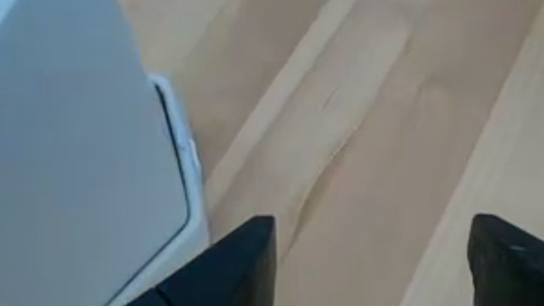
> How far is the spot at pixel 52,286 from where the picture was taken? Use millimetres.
174 millimetres.
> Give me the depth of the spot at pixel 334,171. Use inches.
That's 9.6 inches.
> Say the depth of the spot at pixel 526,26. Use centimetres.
Depth: 25.8 centimetres.
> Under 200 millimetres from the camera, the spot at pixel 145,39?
No.
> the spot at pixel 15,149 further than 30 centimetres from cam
No.
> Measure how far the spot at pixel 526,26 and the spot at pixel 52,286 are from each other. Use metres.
0.218 metres or so.
